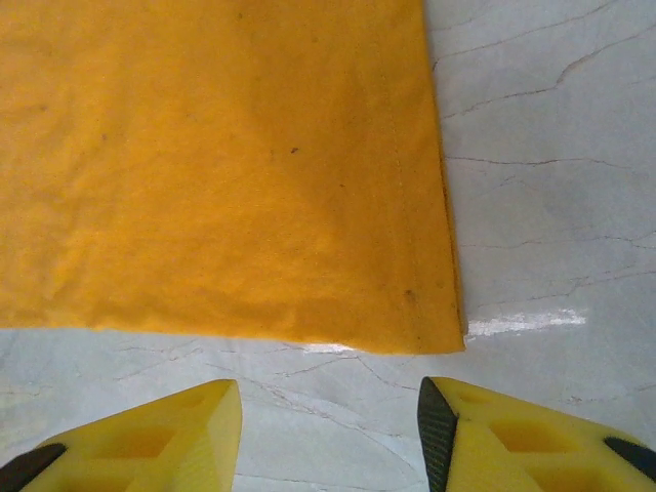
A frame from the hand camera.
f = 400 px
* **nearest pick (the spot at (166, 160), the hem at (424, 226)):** The hem at (424, 226)
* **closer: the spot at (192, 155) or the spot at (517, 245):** The spot at (517, 245)
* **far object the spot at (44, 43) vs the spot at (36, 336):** The spot at (36, 336)
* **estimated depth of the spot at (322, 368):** 6.9 in
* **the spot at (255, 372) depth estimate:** 7.5 in
